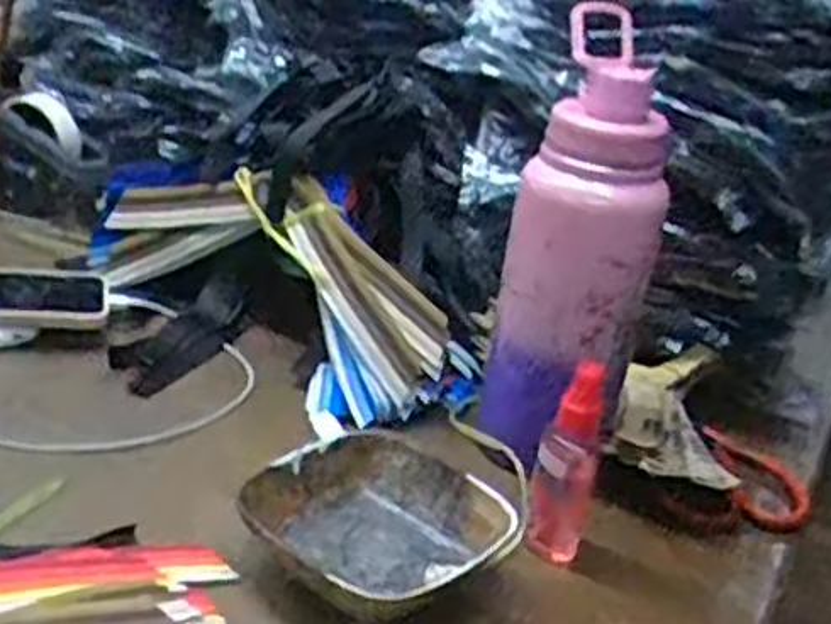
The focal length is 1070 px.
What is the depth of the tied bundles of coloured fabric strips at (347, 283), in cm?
82.4
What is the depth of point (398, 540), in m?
0.567
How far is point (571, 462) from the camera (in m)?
0.591
